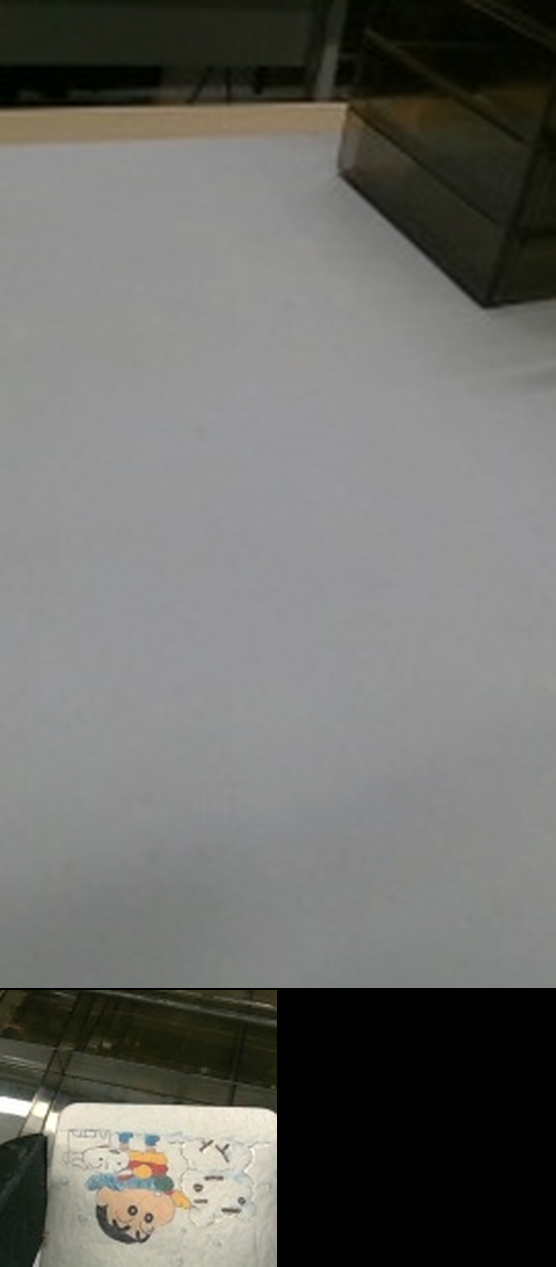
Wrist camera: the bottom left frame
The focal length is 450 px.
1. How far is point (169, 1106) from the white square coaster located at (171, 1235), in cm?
~2.9 cm
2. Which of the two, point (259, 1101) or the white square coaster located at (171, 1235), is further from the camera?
point (259, 1101)
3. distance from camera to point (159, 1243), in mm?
~89 mm
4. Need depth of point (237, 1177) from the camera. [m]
~0.095 m
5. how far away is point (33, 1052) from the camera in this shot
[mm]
~184 mm
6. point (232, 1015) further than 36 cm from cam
no
